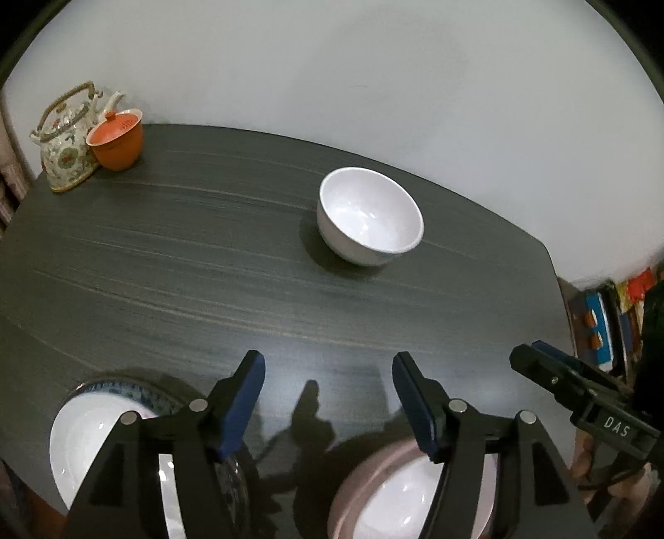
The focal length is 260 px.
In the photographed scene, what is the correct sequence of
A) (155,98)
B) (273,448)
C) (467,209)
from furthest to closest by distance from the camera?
(467,209), (155,98), (273,448)

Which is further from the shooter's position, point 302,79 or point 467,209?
point 467,209

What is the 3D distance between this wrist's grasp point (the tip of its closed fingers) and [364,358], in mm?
116

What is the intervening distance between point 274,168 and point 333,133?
117mm

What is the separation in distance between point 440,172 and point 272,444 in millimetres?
459

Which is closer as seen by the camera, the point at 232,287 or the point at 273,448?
the point at 273,448

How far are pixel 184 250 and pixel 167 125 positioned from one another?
273 millimetres

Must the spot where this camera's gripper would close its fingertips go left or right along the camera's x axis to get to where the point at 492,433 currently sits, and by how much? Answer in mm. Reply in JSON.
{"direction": "right", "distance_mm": 54}

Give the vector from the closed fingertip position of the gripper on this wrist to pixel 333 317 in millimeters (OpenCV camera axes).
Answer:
(5, -4, 115)

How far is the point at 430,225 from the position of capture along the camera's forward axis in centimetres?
34.9

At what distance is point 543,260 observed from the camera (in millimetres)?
449

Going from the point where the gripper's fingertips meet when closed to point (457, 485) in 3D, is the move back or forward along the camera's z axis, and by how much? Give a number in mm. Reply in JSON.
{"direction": "back", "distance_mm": 87}

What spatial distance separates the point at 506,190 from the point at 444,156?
0.530 feet

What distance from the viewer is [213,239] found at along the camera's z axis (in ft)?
0.797

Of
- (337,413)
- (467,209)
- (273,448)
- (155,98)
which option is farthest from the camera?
(467,209)

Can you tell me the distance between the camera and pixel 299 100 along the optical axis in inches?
11.60

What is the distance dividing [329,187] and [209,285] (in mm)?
151

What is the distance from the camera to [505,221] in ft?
1.471

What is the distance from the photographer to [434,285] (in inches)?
11.84

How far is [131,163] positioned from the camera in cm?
24.6

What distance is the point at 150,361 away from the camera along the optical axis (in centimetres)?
17.7

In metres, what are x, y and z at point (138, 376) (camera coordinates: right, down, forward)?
(-0.165, 0.079, 0.167)

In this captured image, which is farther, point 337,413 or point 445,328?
point 445,328

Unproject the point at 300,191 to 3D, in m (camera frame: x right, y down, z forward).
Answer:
(-0.034, -0.117, 0.303)

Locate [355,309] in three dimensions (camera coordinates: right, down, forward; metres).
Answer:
(0.028, 0.024, 0.256)

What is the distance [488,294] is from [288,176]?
329 mm

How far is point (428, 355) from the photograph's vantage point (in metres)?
0.258
